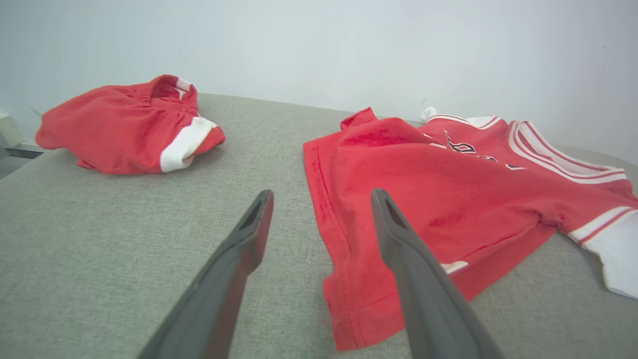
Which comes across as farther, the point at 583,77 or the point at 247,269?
the point at 583,77

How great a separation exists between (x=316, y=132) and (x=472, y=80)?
1.542 feet

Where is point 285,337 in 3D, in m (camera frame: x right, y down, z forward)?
(-0.022, 0.092, 0.147)

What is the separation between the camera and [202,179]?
0.232 m

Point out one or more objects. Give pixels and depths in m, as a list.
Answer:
- shorts [125,130]: 0.211 m

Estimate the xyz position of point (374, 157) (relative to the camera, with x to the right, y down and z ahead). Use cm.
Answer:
(5.0, -3.0, 22.7)

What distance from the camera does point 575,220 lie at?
9.01 inches

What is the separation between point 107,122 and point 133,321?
17.6cm

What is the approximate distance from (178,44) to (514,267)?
0.707 meters

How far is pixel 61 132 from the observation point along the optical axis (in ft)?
0.694

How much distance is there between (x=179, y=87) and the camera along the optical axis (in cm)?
34.9

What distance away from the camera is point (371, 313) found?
14.1cm

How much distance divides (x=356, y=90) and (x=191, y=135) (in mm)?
454

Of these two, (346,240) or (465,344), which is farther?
(346,240)

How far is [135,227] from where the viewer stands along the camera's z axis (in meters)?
0.187

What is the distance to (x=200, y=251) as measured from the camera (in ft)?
0.586

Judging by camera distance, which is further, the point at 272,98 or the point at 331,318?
the point at 272,98

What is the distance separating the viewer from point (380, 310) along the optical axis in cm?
14.3
